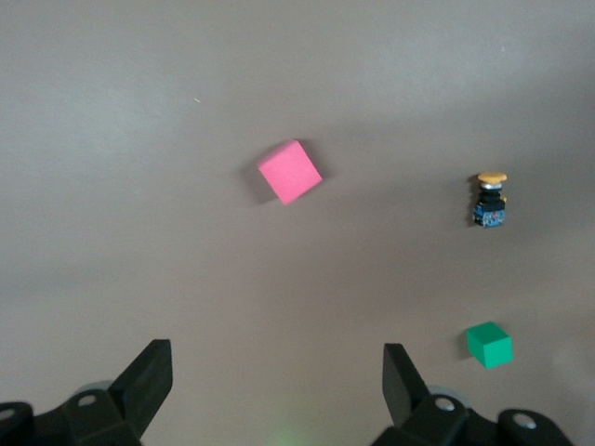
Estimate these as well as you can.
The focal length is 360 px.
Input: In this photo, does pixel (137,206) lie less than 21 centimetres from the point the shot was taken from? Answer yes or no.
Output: No.
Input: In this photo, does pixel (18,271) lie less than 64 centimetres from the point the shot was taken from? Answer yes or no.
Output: Yes.
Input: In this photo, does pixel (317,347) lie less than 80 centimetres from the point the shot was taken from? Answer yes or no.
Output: Yes.
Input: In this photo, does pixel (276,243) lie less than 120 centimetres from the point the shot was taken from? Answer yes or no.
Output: Yes.
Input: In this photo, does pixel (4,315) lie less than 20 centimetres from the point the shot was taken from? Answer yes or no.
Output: No.
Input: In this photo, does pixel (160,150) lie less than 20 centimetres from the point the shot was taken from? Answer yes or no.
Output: No.
